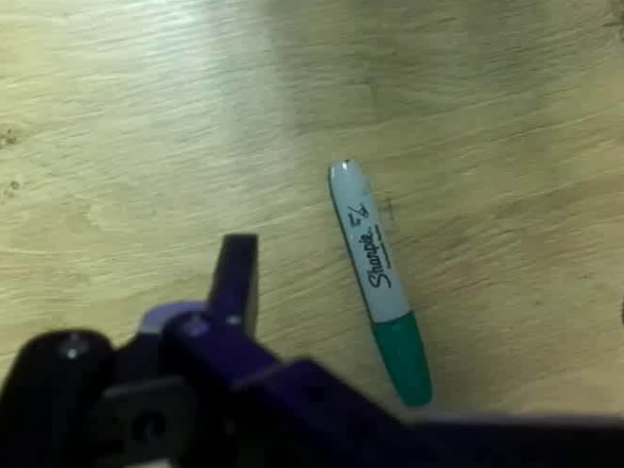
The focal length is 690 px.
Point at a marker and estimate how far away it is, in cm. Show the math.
Pixel: (392, 321)
Opposite edges: (340, 162), (420, 405)
Apparent size = √((420 − 340)² + (405 − 162)²) = 256 px
Real size ≈ 13.8 cm
Depth = focal length × real size ÷ apparent size = 690 × 13.8 ÷ 256 = 37.2 cm
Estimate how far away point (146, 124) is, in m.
0.341
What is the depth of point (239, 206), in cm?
35.2
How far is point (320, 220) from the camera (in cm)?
35.9
